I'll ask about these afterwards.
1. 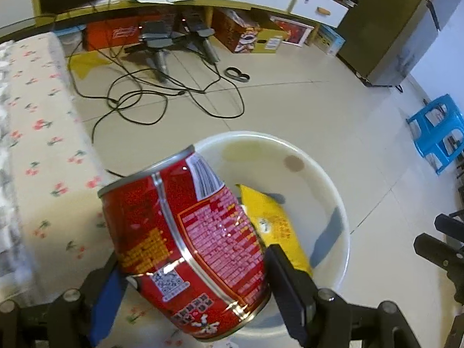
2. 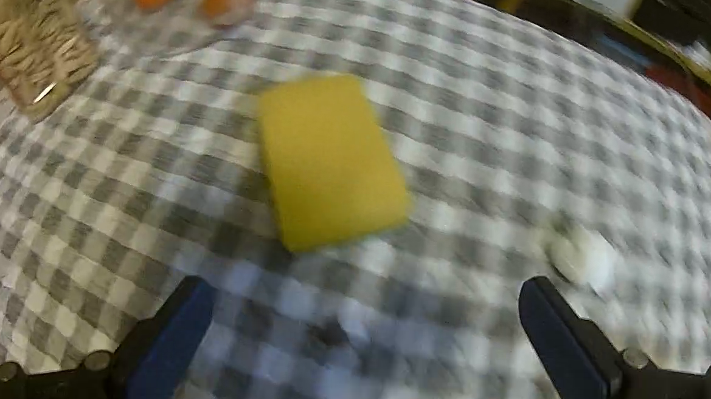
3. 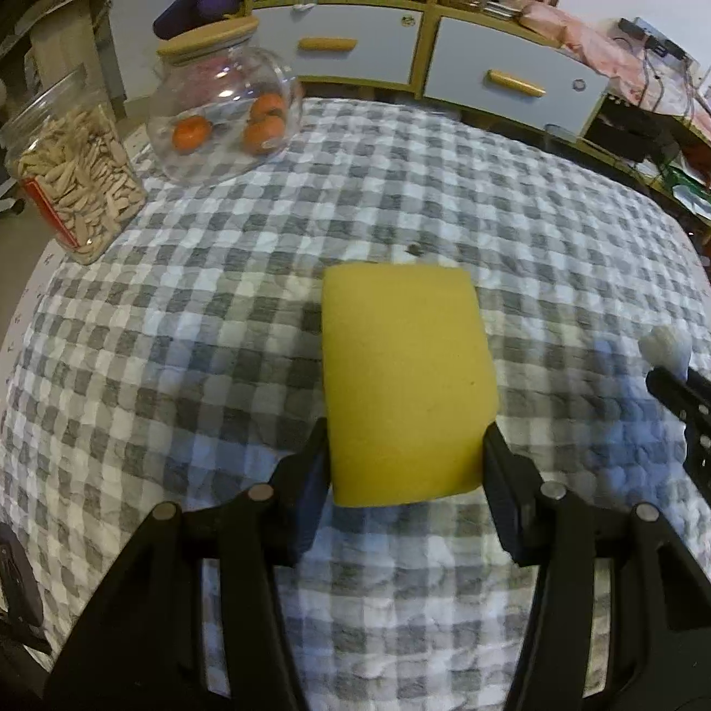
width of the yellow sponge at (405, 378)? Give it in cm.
5.8 centimeters
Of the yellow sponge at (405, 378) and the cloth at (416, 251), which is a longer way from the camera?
the cloth
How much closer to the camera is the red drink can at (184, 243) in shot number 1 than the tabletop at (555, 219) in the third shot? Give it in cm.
17.6 centimeters
